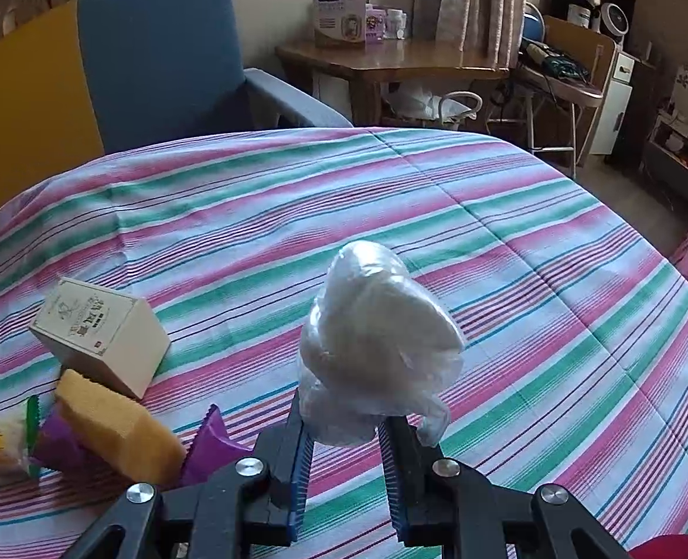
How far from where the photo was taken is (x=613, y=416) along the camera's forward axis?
187mm

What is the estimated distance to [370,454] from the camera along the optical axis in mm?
184

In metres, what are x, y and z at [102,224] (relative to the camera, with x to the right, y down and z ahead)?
(-0.247, -0.060, 0.306)

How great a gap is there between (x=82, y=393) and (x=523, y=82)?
5.355 ft

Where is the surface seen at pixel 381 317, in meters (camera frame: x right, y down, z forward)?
(0.009, 0.009, 0.082)

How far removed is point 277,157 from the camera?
1.323 feet

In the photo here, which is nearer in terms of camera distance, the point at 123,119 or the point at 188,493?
the point at 188,493

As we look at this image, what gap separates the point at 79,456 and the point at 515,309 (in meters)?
0.32

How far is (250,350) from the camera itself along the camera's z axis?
235 millimetres

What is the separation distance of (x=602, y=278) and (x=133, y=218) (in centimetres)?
47.2

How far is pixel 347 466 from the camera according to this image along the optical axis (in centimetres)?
18.0

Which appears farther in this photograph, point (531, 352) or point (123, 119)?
point (123, 119)

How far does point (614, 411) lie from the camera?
19.0 cm

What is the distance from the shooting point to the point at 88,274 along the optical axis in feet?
0.94

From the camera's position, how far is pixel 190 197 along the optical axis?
0.35 metres

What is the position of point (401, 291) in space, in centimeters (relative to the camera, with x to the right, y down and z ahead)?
(1.3, 0.3, 8.2)

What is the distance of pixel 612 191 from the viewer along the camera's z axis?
146.2 cm

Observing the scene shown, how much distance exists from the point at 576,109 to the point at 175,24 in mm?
1715

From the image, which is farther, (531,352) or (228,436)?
(531,352)

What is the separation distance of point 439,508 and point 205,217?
336 millimetres

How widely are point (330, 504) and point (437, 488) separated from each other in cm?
12.4

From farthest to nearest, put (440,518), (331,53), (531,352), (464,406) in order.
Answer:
(331,53), (531,352), (464,406), (440,518)

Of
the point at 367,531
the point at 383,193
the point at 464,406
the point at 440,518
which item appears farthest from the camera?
the point at 383,193
